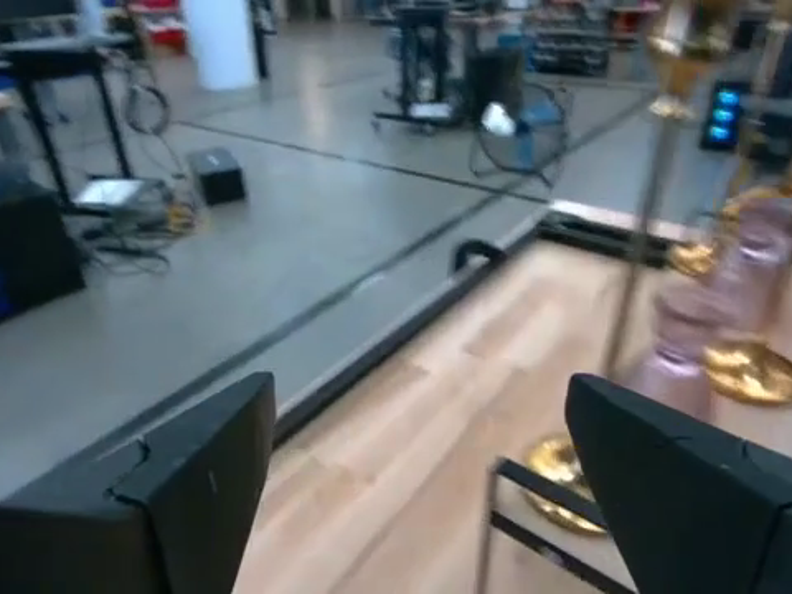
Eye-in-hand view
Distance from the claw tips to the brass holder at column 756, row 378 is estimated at 312 millimetres.
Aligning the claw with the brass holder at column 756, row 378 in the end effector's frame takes 224 millimetres right and 100 millimetres down.
